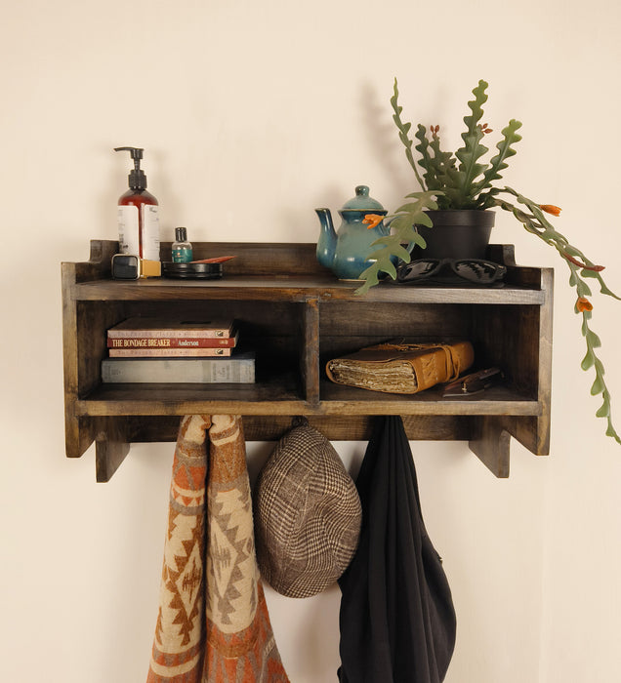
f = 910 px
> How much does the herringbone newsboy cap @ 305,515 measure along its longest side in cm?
28 centimeters
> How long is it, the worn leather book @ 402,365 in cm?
22 centimeters
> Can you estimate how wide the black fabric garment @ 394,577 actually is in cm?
17 centimeters
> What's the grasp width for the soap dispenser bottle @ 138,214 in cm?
6 centimeters
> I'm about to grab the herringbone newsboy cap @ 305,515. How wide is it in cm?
18 centimeters
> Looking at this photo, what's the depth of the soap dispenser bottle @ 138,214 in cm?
147 centimeters
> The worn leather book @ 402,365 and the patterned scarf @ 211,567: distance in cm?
45 centimeters
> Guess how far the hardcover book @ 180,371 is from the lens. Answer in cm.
141 centimeters
